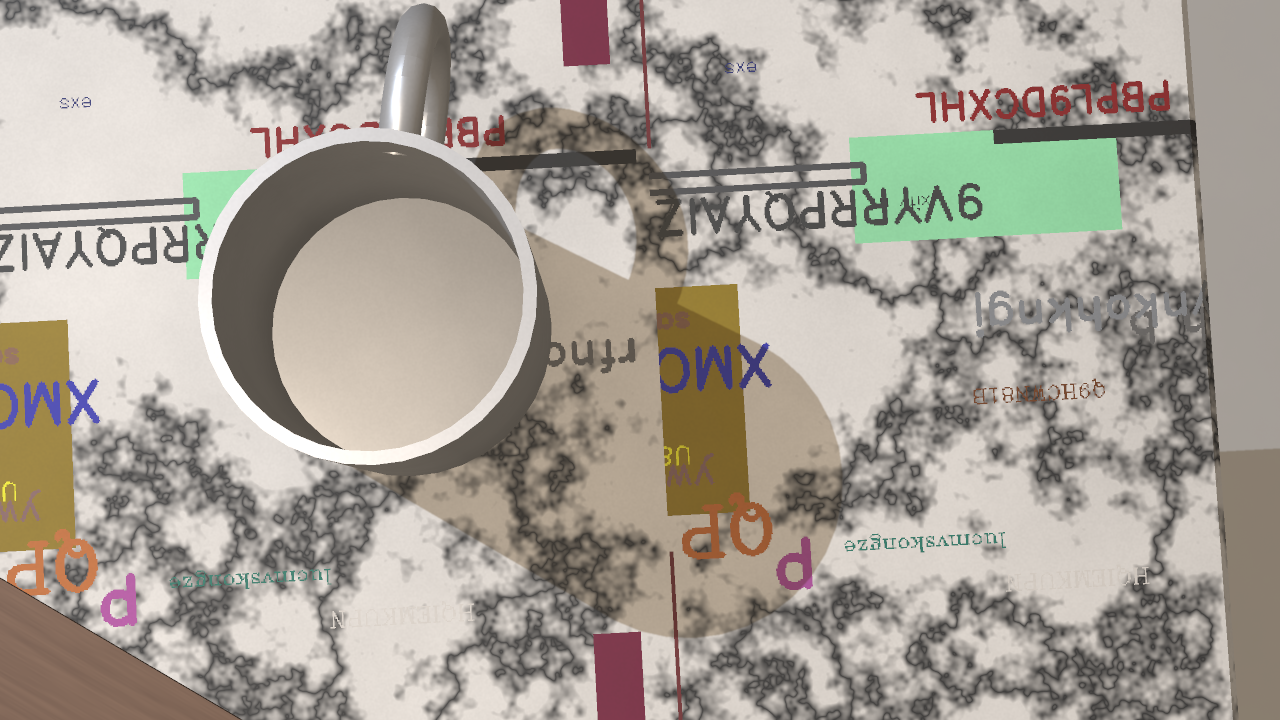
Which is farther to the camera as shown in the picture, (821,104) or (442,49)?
(821,104)

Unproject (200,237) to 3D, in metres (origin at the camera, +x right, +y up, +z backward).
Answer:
(-0.113, 0.032, -0.619)

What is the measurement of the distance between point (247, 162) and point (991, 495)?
210 millimetres

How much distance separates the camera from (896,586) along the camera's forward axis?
61.3 centimetres

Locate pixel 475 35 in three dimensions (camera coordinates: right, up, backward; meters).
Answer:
(-0.043, 0.084, -0.623)

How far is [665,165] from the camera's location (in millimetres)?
620

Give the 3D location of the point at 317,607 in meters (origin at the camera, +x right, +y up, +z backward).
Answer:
(-0.082, -0.063, -0.612)

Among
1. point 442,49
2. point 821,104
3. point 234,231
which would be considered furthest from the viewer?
point 821,104

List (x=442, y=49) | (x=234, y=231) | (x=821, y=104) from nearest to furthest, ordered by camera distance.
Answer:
(x=234, y=231) → (x=442, y=49) → (x=821, y=104)

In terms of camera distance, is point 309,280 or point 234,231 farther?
point 309,280

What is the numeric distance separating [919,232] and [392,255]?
136mm

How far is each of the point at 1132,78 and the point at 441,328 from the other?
0.624 feet

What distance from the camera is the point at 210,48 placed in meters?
0.623

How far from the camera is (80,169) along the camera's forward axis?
0.620 meters

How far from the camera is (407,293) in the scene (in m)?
0.614

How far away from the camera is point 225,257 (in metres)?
0.535

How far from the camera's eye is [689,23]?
623 millimetres

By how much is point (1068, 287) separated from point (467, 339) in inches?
6.11

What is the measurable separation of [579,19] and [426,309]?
0.086 metres

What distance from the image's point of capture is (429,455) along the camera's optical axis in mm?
532

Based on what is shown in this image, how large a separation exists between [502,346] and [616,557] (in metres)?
0.061

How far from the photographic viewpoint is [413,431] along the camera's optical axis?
2.005 feet
